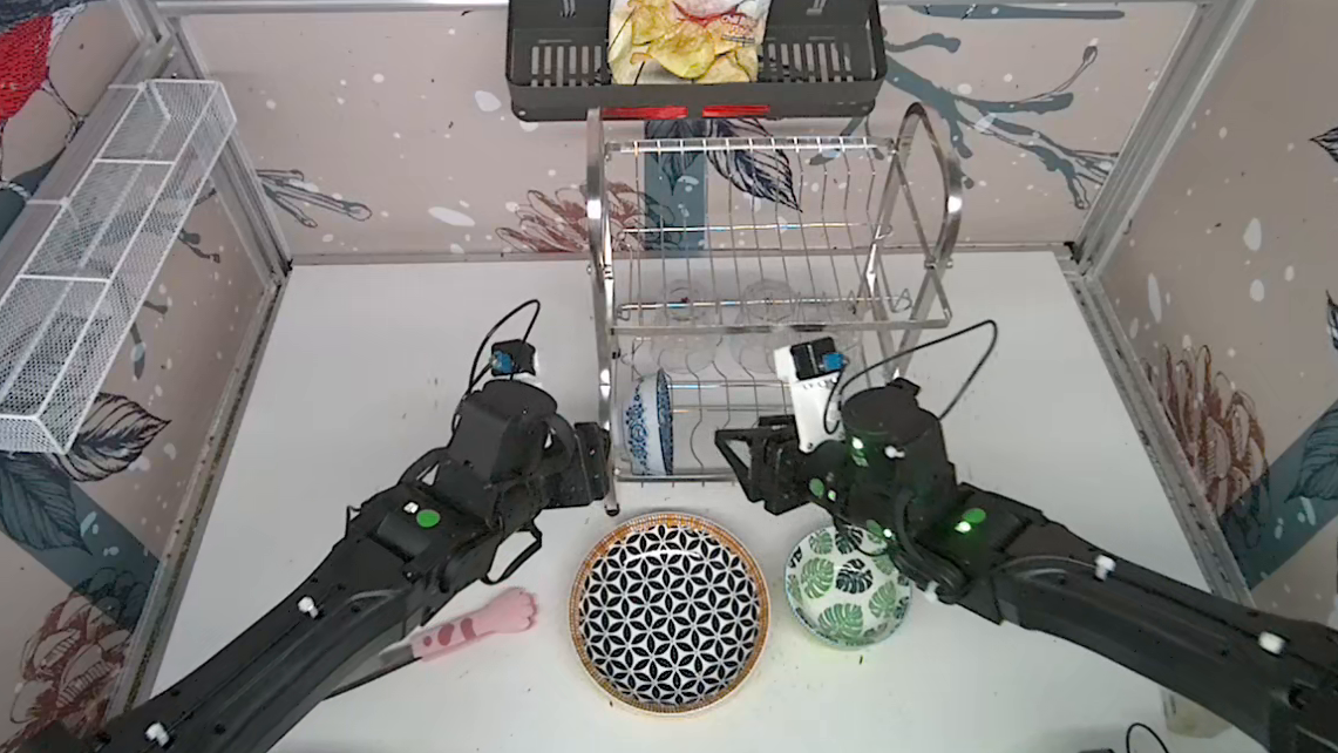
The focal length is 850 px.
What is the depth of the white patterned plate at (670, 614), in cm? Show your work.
Edges: (599, 684), (740, 543)
Physical size ≈ 19.8 cm
Size in the image = √((740 - 599)² + (684 - 543)²) = 199 px
Distance from the camera = focal length × physical size / size in the image = 850 × 19.8 / 199 = 84.6 cm
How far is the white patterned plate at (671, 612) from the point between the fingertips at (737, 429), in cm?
21.2
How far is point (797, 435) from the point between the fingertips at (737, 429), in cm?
10.9
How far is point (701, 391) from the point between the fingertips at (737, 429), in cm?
20.3
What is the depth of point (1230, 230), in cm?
97.8
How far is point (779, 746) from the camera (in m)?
0.84
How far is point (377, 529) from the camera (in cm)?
56.2
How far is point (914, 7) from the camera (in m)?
1.01
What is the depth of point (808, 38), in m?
0.96
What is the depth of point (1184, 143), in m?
1.08
